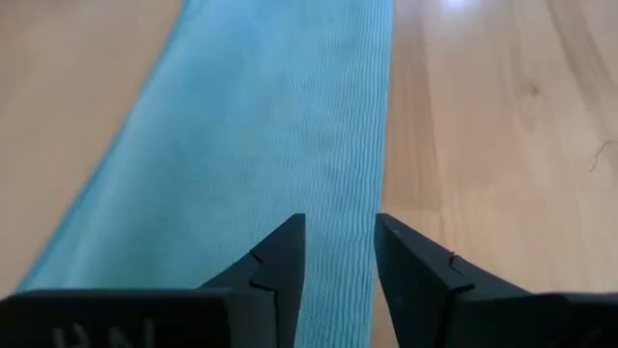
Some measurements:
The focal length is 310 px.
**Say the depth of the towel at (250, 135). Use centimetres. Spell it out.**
Seventeen centimetres.

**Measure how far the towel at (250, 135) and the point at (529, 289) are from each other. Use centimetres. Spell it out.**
Fifteen centimetres.

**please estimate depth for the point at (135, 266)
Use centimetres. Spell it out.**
Thirteen centimetres.

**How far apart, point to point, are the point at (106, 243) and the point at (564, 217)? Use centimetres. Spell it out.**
Twenty-one centimetres.

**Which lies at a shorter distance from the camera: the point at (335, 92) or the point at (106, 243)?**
The point at (106, 243).

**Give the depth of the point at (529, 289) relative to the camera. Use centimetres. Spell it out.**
Fourteen centimetres.

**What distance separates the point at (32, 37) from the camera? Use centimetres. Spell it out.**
Nineteen centimetres.

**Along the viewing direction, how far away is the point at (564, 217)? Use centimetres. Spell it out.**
Fifteen centimetres.

